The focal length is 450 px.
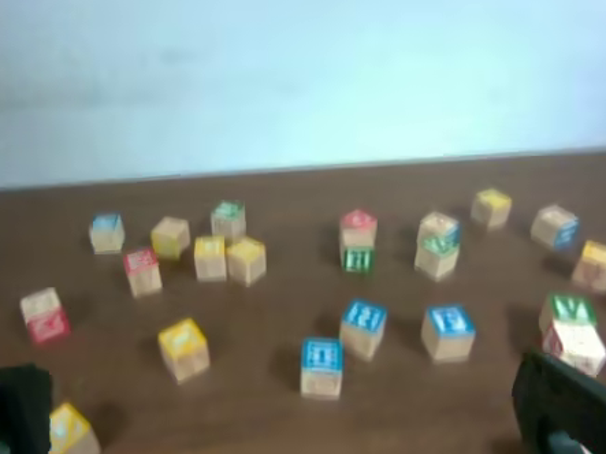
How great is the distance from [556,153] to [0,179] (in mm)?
842

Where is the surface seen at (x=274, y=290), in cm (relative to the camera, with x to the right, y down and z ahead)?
(-3.0, 6.4, 44.5)

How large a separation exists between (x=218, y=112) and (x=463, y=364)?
0.43 metres

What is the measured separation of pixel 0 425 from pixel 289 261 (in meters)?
0.41

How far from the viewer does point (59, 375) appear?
35.1cm

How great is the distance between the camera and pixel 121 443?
305 mm

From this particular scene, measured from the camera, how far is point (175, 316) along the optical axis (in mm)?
410

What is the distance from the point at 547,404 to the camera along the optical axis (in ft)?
0.28

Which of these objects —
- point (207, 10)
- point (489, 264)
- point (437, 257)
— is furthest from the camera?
point (207, 10)

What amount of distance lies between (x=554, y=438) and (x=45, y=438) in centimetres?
10.0

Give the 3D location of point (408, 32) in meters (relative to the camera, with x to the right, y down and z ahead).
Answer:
(0.136, -0.254, 0.589)

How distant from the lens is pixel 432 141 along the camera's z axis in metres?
0.69

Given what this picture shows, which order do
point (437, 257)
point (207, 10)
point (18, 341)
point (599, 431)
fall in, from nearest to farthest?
1. point (599, 431)
2. point (18, 341)
3. point (437, 257)
4. point (207, 10)

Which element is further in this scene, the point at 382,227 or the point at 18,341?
the point at 382,227

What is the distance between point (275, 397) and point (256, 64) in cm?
41.9

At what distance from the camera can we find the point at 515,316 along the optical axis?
1.392 ft

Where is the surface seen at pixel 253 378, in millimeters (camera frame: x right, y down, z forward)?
(-40, 123, 358)

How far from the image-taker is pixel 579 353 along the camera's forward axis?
1.159 ft

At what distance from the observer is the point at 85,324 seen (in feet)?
1.30

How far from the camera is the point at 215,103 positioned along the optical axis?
0.60 metres

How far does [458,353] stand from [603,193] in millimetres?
394

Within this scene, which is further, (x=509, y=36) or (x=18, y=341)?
(x=509, y=36)

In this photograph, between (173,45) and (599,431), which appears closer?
(599,431)
